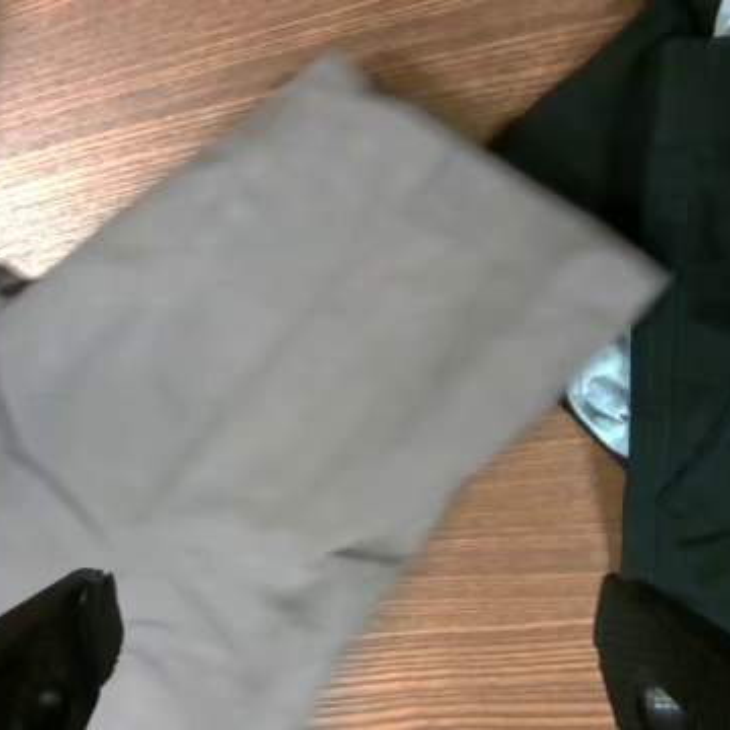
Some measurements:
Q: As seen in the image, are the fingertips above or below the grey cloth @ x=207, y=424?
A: below
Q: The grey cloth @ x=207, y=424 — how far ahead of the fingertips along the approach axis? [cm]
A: 19.9 cm
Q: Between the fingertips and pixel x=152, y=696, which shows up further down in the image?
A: pixel x=152, y=696
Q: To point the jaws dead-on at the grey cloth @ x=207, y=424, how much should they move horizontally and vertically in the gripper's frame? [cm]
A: 7.2 cm to the left, then 8.5 cm down
